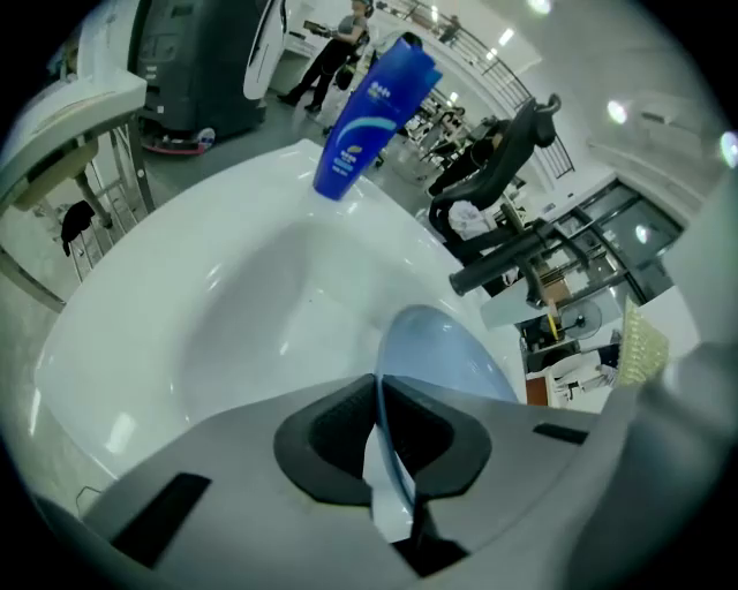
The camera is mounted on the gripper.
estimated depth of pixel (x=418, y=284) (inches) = 10
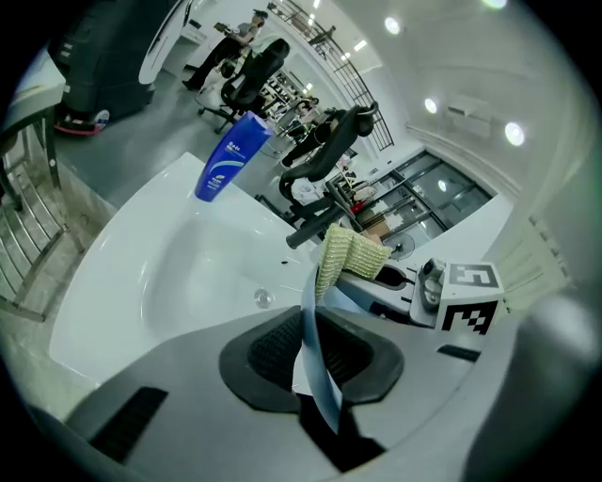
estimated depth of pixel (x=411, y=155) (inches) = 168
